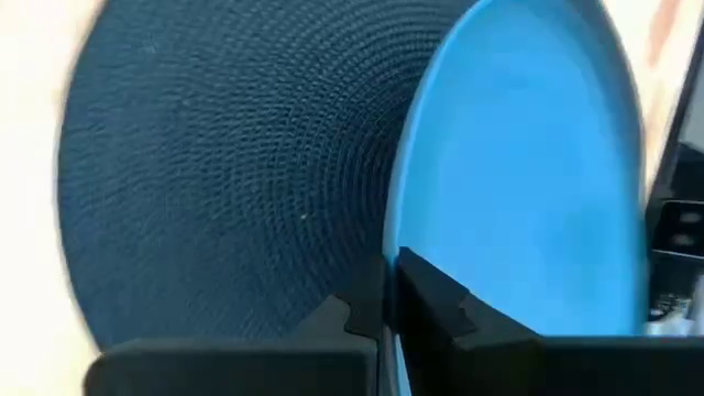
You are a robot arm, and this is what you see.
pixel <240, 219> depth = 17.6 cm
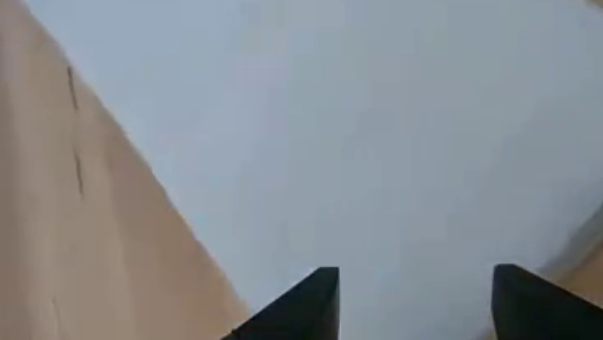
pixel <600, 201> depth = 12.2 cm
